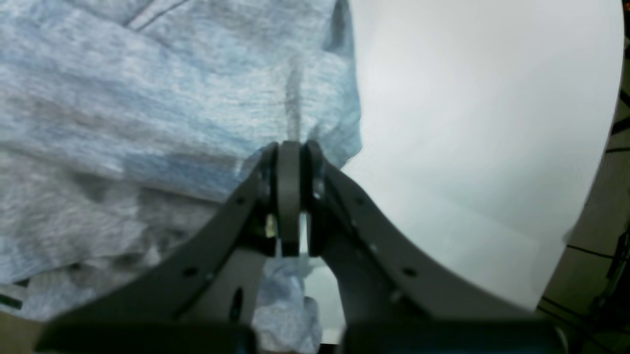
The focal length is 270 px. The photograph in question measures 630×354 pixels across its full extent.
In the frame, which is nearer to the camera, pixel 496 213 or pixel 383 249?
pixel 383 249

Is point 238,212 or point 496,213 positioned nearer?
point 238,212

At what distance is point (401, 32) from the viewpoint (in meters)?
0.186

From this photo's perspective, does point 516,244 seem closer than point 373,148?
No

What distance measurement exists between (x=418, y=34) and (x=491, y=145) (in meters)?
0.122

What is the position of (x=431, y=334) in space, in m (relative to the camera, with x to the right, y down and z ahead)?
(0.016, 0.023, 0.038)

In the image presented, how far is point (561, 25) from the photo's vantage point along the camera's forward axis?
0.741ft

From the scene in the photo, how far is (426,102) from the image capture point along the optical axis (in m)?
0.207

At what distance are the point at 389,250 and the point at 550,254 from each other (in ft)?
1.205

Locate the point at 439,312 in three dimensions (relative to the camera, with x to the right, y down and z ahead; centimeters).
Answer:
(2.2, 2.4, 4.8)

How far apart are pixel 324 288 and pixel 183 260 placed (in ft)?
0.575

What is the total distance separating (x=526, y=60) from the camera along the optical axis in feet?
0.738

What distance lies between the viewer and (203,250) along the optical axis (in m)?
0.065

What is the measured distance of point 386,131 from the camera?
203mm

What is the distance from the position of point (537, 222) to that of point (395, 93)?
231 mm

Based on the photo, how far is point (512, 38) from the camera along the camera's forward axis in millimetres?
214

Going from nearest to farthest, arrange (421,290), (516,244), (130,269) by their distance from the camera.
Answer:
(421,290) < (130,269) < (516,244)

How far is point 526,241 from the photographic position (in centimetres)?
29.2

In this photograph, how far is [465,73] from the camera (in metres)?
0.211

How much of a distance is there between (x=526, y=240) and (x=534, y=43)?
0.651 ft

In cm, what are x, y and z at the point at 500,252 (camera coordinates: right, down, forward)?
(19.4, 8.0, 28.3)

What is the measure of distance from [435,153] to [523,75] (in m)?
0.104

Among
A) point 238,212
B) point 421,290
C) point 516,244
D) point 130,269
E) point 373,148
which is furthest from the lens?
point 516,244
